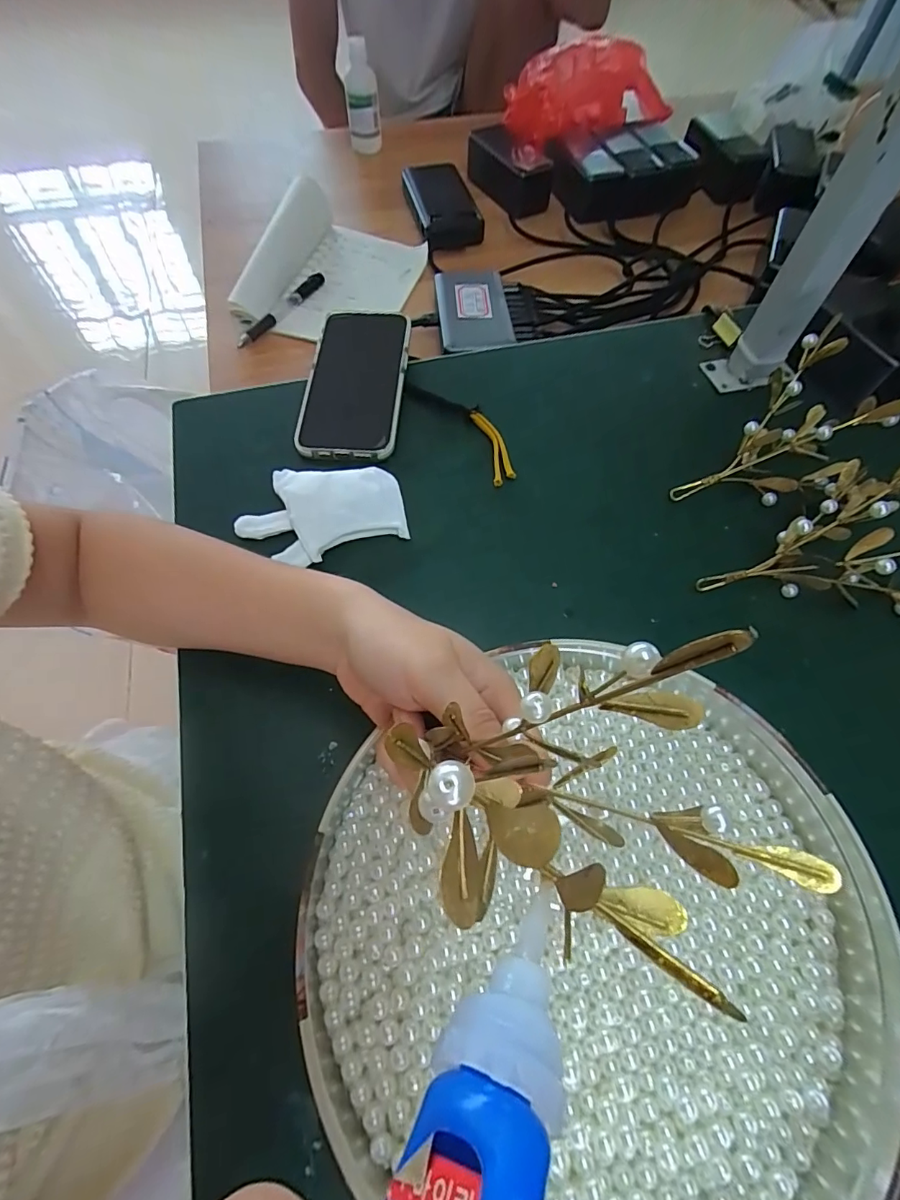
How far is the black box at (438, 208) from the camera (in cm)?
63.8
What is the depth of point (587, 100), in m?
0.65
